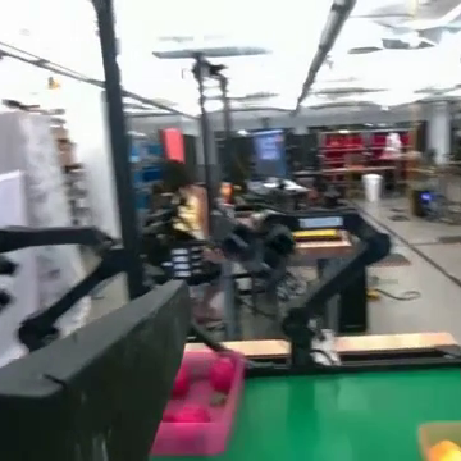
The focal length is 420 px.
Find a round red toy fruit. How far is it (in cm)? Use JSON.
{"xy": [222, 372], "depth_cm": 90.1}
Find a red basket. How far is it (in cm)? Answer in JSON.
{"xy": [185, 439], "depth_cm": 71.6}
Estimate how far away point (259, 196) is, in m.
3.292
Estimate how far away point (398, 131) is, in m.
5.253
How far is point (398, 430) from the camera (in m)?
0.751
